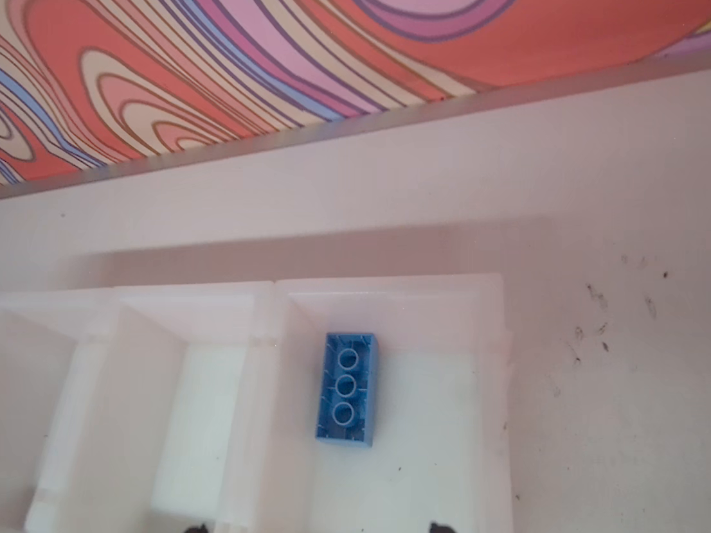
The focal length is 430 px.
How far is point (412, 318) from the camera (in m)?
0.243
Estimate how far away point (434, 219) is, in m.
0.321
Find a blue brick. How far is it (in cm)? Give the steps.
Location: (350, 359)
Edges: (322, 385), (374, 391)
Apparent span = sqrt((374 - 322)^2 + (391 - 385)^2) = 52 px
True span ≈ 3.4 cm
Distance from the camera = focal length * true span / apparent span = 430 * 3.4 / 52 = 28.1 cm
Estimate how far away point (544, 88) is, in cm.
34.2
